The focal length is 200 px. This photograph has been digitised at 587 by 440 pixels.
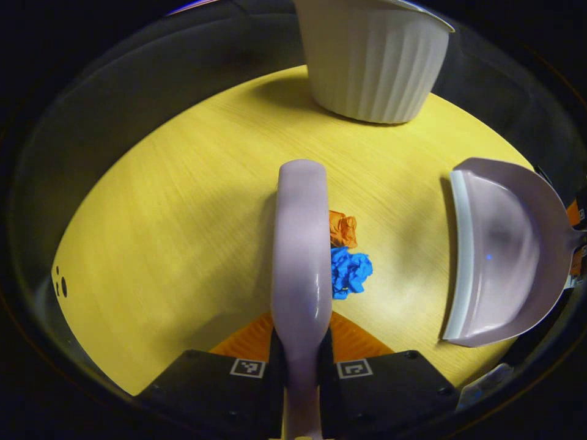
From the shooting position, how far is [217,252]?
0.552 ft

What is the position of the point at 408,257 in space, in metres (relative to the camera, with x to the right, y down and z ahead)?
(0.107, 0.039, 0.156)

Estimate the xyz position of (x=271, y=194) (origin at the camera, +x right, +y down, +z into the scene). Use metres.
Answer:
(-0.021, -0.028, 0.187)

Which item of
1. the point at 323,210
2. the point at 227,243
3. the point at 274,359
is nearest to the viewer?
the point at 274,359

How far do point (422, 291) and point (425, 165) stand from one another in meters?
0.167

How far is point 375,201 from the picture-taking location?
0.179 meters

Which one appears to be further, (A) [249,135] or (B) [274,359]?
(A) [249,135]

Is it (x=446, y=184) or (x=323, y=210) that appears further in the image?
(x=446, y=184)

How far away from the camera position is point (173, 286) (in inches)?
6.16

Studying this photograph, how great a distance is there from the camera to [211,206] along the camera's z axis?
0.185 meters

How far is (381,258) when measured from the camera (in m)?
0.158

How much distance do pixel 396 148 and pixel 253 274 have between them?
229 mm

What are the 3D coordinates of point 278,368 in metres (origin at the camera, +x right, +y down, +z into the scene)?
(-0.008, 0.082, 0.069)

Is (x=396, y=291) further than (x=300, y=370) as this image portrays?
Yes

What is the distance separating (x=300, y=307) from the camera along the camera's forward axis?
0.315 feet

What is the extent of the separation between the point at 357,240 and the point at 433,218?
0.095 metres

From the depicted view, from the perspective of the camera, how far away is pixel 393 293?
0.145 meters

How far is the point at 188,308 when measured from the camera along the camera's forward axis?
0.485ft

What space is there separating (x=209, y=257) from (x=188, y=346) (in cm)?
10.9

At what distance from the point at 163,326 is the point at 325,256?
184mm

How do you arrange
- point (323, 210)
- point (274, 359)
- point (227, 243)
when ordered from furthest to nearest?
1. point (227, 243)
2. point (323, 210)
3. point (274, 359)

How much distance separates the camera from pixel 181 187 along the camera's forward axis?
0.198 m

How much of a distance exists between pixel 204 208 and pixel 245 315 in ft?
0.405
